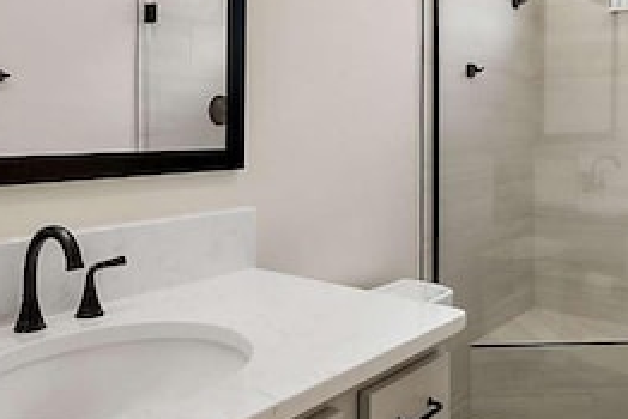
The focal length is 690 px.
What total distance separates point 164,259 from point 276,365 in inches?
19.8

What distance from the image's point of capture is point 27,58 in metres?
1.16

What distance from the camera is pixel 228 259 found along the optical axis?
152cm

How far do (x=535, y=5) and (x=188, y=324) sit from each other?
175 centimetres

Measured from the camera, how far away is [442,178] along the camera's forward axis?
7.47 ft

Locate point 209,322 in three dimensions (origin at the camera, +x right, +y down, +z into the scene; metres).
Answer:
(-0.18, 0.18, 1.18)

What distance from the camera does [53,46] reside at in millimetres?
1187

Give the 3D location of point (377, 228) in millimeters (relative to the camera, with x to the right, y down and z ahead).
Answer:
(186, 48, 2038)

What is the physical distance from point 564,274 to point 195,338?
5.43 feet

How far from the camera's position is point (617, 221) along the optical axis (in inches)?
91.9

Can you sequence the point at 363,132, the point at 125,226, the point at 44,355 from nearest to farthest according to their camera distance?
the point at 44,355, the point at 125,226, the point at 363,132

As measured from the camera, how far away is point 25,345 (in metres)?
1.06

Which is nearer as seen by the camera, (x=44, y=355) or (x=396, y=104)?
(x=44, y=355)

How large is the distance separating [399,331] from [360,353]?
119 mm

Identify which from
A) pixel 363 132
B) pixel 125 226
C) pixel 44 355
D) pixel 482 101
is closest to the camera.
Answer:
pixel 44 355

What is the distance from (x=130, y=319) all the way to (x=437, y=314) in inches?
20.7

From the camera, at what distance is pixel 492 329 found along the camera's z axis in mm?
2385

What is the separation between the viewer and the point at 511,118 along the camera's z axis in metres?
2.38

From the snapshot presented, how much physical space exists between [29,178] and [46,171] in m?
0.03

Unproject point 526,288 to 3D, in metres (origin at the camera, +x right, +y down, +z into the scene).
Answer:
(0.75, 0.27, 2.47)

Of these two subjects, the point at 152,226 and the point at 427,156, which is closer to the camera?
the point at 152,226

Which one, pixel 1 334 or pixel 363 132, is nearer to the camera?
pixel 1 334

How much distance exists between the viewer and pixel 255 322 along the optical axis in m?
1.17
